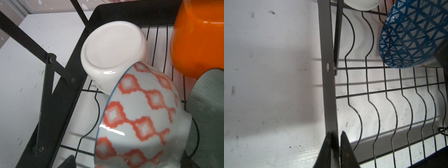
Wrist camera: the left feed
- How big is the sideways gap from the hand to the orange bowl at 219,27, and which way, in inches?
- 3.7 inches right.
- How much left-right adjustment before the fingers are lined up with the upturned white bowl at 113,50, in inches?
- 0.7 inches left.
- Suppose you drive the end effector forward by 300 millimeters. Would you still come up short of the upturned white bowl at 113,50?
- No.
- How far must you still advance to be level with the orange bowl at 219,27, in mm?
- Approx. 76 millimeters.
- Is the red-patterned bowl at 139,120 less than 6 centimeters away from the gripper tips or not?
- Yes.
